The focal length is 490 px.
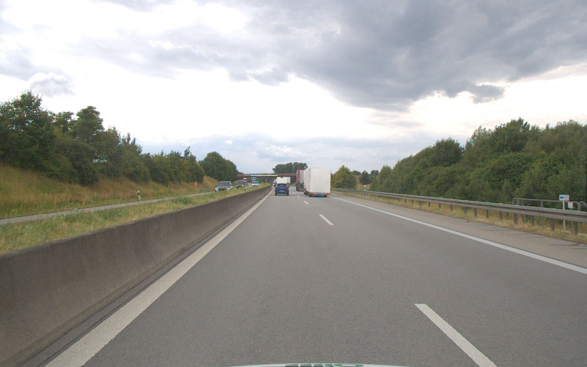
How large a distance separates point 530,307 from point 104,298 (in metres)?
5.24

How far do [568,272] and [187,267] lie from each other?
6629 mm

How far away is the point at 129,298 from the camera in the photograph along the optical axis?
6.37 meters

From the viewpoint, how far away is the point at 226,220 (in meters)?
18.3

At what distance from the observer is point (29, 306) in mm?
4491

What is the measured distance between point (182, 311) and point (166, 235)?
432 cm

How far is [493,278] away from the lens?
314 inches

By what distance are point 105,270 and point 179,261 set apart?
2.97 meters

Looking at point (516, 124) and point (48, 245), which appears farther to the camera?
point (516, 124)

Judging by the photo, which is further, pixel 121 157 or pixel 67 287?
pixel 121 157

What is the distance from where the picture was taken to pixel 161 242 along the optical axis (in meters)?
9.43

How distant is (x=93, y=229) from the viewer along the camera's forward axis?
23.3 feet

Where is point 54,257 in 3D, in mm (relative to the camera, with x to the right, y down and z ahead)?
(-2538, 767, 5144)

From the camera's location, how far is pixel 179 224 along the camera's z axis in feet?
36.7

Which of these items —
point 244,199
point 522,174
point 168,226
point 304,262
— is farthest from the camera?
point 522,174

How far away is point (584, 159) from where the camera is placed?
48.8 m

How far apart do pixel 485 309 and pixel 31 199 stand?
38.8 m

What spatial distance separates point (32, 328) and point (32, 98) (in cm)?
4807

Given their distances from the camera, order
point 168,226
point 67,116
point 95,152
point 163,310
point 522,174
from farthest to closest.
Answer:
point 67,116, point 95,152, point 522,174, point 168,226, point 163,310

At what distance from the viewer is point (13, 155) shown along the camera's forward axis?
4264 centimetres

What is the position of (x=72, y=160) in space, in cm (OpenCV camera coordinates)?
(-2371, -203, 5186)

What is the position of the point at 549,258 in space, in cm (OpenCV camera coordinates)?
(520, 153, 1023)
